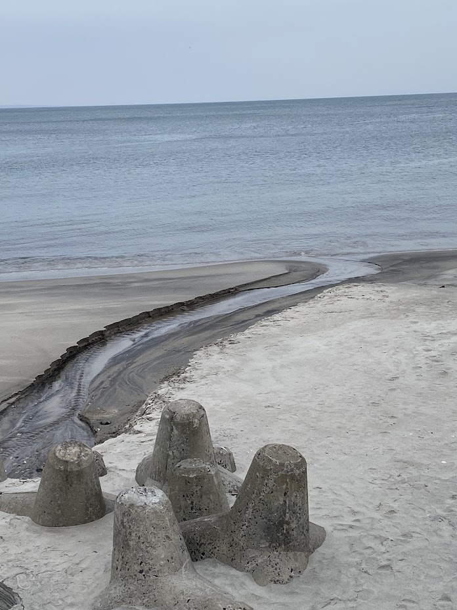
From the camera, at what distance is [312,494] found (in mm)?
5168

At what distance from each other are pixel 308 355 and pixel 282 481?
426 cm

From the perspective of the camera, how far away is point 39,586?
13.3 ft

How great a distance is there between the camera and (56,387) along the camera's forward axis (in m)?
7.96

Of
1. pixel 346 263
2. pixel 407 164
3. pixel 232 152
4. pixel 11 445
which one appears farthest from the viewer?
pixel 232 152

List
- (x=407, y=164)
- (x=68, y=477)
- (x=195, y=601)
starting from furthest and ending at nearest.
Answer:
(x=407, y=164)
(x=68, y=477)
(x=195, y=601)

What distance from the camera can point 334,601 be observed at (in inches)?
156

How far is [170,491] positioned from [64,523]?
0.82 metres

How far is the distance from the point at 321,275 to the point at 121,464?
27.9ft

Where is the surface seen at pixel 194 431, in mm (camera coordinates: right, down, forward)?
(-258, 965, 4969)

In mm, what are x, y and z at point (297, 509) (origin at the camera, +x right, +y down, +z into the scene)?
(443, 1320, 4199)

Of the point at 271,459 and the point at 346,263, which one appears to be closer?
the point at 271,459

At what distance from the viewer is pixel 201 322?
10281 mm

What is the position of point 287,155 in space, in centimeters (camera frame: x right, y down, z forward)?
(368, -925, 4028)

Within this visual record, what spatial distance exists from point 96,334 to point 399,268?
713cm

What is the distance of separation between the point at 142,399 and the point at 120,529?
12.2 ft

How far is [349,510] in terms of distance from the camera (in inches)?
195

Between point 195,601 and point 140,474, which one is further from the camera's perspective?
point 140,474

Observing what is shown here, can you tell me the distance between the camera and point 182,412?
5000mm

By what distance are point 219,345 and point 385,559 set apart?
192 inches

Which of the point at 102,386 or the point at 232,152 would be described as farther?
the point at 232,152

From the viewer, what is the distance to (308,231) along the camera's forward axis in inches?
733

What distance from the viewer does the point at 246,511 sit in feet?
13.8
